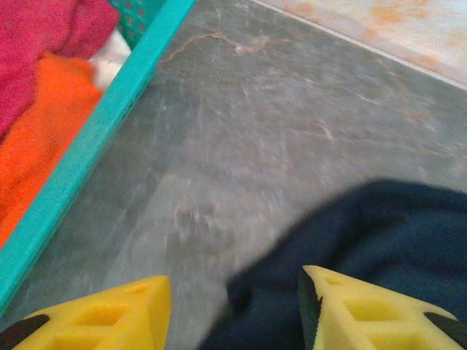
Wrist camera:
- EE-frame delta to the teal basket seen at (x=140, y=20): left: 72 millimetres; up: 84 millimetres; forward: 177 millimetres
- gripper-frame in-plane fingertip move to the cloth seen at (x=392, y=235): right: 131 millimetres; down: 74 millimetres
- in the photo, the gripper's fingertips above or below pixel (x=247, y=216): below
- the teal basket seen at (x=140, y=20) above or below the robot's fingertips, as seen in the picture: above
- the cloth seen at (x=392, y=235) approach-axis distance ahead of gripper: 122 millimetres
